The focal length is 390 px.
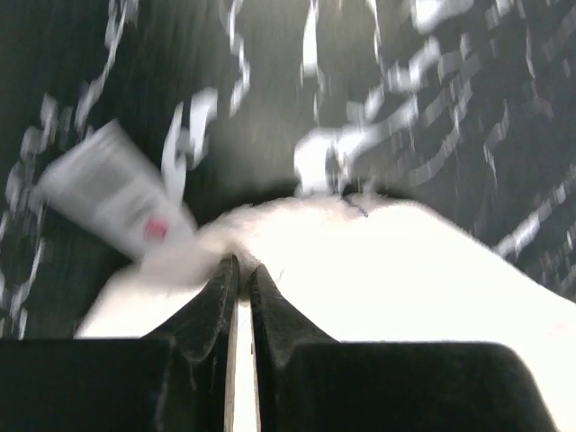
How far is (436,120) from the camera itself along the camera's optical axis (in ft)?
0.493

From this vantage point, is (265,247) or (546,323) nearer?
(265,247)

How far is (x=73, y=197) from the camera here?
12.4cm

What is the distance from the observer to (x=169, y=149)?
0.125 metres

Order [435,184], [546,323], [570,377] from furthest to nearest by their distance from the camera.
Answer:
[570,377] > [546,323] > [435,184]

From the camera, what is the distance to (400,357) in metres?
0.033

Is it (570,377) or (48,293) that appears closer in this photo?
(48,293)

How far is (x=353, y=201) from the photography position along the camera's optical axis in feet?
0.528

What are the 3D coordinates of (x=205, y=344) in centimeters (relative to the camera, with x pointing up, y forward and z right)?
(-2.4, 7.1, -1.5)

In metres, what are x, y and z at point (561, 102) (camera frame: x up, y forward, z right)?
(0.045, 0.163, 0.107)

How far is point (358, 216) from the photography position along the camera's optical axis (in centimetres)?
16.6

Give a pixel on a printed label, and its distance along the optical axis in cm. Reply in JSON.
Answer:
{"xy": [113, 194], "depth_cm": 12.8}

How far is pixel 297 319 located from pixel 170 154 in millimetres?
71

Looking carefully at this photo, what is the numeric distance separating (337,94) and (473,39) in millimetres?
49

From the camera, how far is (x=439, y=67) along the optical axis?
0.450 ft

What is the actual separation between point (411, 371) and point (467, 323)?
225mm

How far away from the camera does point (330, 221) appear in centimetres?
16.3

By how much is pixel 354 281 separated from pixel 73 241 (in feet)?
0.402
